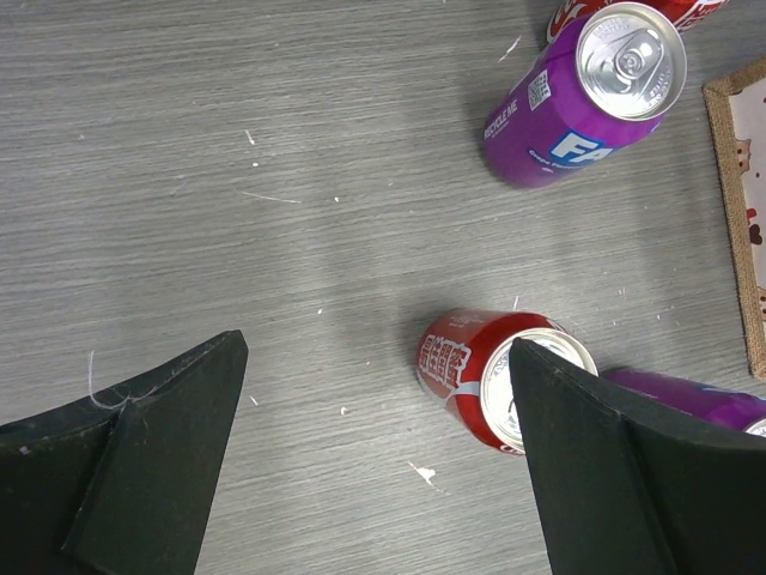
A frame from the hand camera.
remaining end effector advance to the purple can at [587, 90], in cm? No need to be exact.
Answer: 12
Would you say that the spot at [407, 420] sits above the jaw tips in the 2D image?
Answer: no
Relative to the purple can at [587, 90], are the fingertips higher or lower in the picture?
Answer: lower
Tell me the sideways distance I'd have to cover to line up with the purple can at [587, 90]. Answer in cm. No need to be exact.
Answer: 9 to the right
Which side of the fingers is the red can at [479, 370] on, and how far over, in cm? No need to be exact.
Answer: 4 to the right
